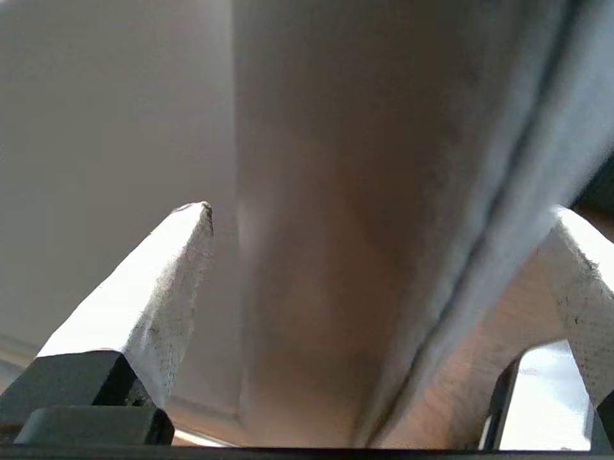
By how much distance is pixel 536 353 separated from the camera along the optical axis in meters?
0.518

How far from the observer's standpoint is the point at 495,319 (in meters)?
0.781

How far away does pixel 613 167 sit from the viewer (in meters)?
0.764

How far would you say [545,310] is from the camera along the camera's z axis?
78.5cm

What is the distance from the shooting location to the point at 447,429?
0.672 meters
